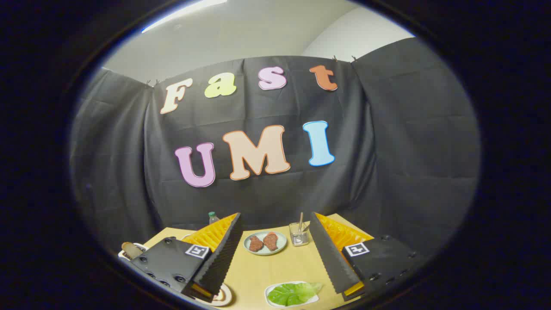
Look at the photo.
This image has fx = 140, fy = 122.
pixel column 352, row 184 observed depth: 0.887 m
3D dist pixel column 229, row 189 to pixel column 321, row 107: 0.854 m
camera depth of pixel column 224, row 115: 0.803 m
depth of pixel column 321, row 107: 0.864 m
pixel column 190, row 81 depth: 0.760 m
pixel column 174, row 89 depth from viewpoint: 0.745 m
